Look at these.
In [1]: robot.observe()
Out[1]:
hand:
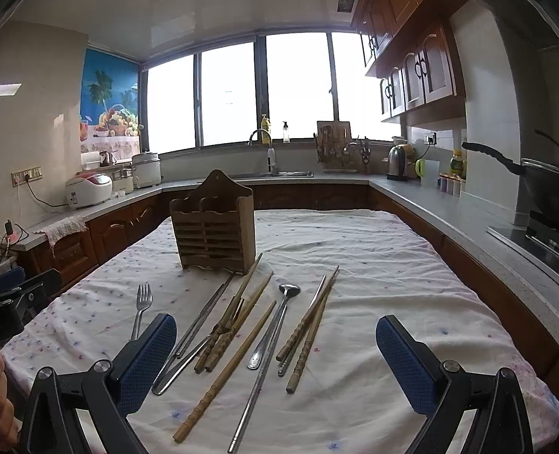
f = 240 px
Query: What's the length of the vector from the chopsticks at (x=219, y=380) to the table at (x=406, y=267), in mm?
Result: 372 millimeters
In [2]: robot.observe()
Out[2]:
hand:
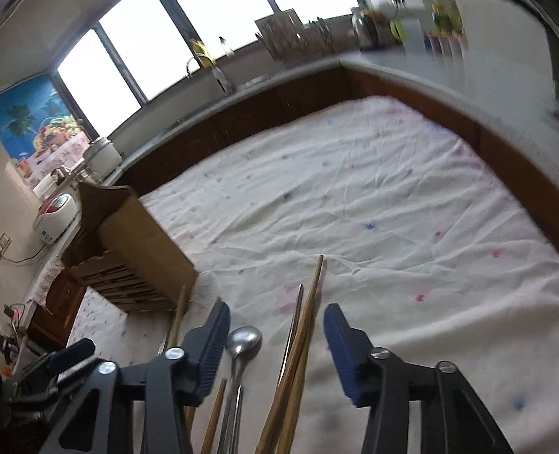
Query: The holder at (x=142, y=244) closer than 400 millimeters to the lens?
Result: yep
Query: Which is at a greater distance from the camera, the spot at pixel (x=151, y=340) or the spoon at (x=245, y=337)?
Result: the spot at pixel (x=151, y=340)
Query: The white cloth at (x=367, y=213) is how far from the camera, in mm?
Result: 244 millimeters
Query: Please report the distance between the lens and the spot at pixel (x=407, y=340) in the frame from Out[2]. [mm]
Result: 140 millimeters
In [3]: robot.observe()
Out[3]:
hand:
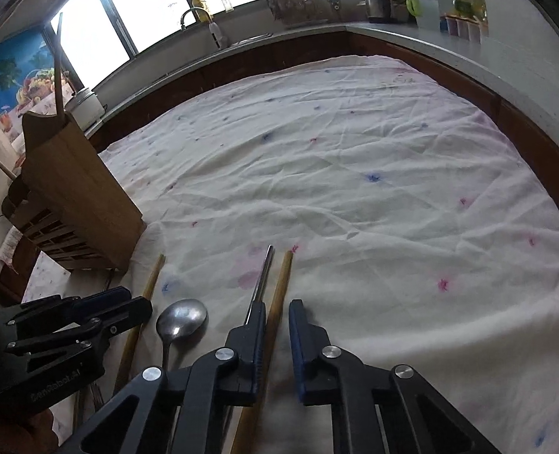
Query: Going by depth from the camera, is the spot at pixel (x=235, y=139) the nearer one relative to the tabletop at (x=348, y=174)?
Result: nope
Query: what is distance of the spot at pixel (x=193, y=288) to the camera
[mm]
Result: 149 millimeters
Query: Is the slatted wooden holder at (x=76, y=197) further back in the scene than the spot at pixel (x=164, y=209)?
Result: nope
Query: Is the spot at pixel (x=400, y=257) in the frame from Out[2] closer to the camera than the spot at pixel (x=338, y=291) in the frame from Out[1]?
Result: yep
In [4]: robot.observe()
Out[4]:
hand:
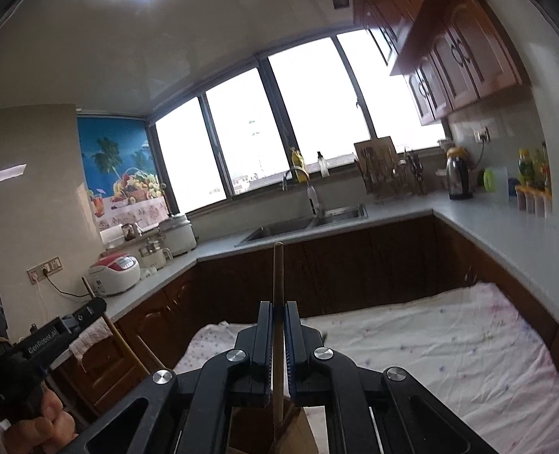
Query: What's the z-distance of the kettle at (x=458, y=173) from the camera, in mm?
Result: 953 millimeters
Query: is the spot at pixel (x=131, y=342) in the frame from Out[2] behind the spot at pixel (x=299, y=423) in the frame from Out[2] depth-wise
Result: yep
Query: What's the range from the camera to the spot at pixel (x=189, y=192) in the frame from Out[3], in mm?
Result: 222 millimeters
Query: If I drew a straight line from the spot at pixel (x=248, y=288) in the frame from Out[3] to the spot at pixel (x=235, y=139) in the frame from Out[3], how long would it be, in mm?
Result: 192 millimeters
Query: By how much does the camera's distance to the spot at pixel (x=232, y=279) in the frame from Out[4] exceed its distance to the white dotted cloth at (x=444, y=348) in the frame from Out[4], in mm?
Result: 1110 millimeters
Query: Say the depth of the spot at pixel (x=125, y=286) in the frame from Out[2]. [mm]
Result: 230 millimeters
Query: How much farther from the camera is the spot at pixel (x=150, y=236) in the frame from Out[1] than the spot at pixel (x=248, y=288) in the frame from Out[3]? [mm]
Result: 508 millimeters
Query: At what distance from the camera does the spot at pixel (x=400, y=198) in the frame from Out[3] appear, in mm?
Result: 148 millimeters
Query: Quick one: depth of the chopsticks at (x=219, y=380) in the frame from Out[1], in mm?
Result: 194 millimeters
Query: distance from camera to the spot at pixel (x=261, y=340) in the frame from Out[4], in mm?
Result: 85 millimeters
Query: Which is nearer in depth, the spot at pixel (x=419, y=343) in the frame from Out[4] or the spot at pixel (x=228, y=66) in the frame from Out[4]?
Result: the spot at pixel (x=419, y=343) in the frame from Out[4]
